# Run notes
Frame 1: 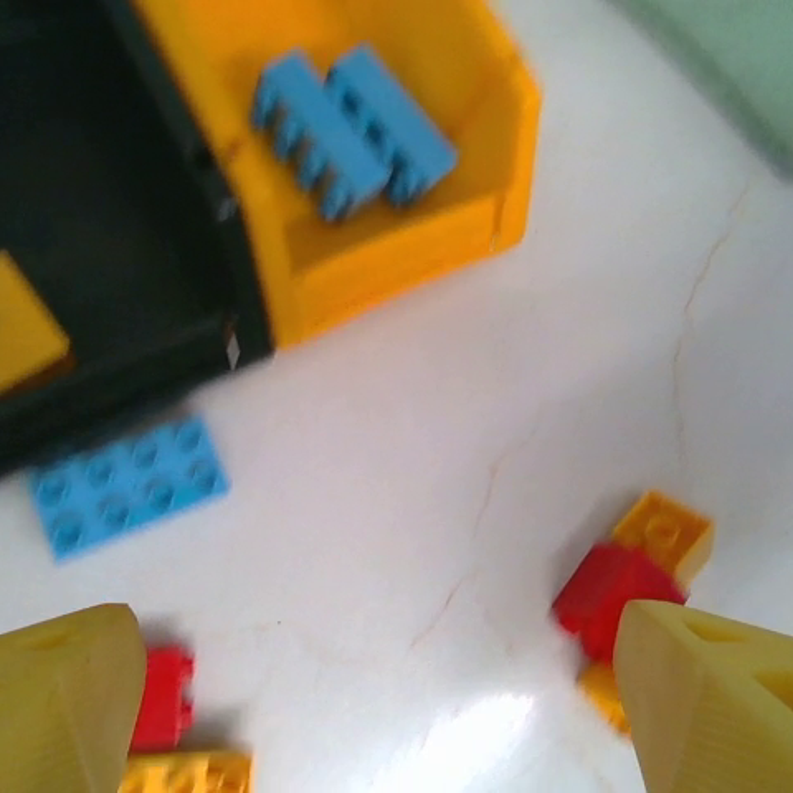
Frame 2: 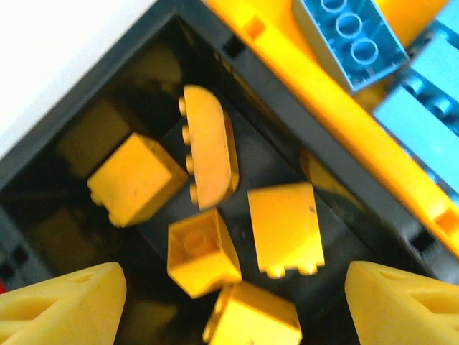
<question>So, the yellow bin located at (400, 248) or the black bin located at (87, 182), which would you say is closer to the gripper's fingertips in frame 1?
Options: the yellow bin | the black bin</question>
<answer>the yellow bin</answer>
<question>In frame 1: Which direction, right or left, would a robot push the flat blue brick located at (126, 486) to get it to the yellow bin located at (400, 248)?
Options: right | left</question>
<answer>right</answer>
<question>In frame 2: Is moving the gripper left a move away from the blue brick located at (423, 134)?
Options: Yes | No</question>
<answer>Yes</answer>
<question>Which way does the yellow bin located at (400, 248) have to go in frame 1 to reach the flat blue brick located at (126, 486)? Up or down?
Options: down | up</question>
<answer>down</answer>
